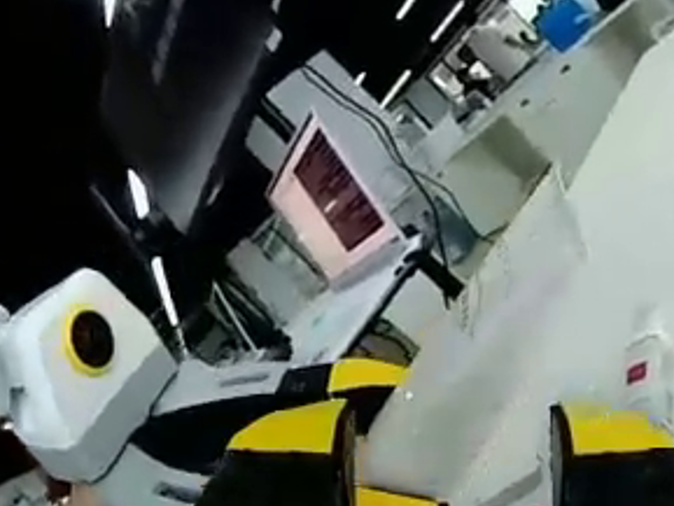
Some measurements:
**Question:** Okay, how far behind pixel (616, 318) does pixel (134, 113) sit? [inches] Format: JSON
**Answer:** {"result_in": 20.5}

**Question:** Can you see whether pixel (192, 383) or pixel (607, 397) is farther from the camera? Format: JSON
**Answer:** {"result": "pixel (607, 397)"}

**Question:** So how far is pixel (607, 397) from pixel (183, 367)? [inches] Format: JSON
**Answer:** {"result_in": 11.0}

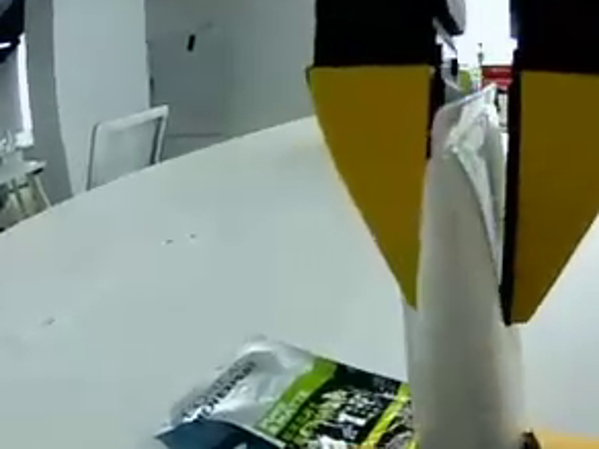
**Question:** Okay, how far behind pixel (167, 427) does pixel (208, 95) sit? [inches] Format: JSON
**Answer:** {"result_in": 120.4}

**Question:** Can you see whether pixel (396, 337) or pixel (565, 144) is farther from the camera? Format: JSON
**Answer:** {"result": "pixel (396, 337)"}

**Question:** So how far is pixel (161, 115) from pixel (565, 144)? [inches] Format: JSON
**Answer:** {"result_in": 57.0}

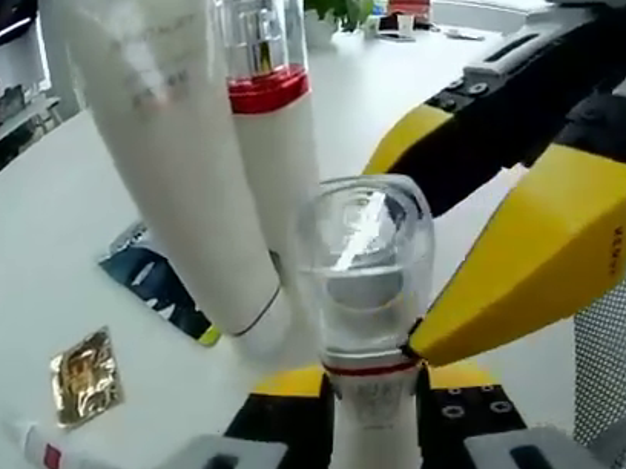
**Question:** Okay, how far behind pixel (419, 81) does pixel (310, 11) sit? [inches] Format: JSON
**Answer:** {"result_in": 9.0}

**Question:** Can you see whether pixel (313, 218) or pixel (322, 39) is farther from the camera? Format: JSON
**Answer:** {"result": "pixel (322, 39)"}

**Question:** So how far is pixel (349, 434) from pixel (125, 373)? [inches] Format: JSON
**Answer:** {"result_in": 5.6}

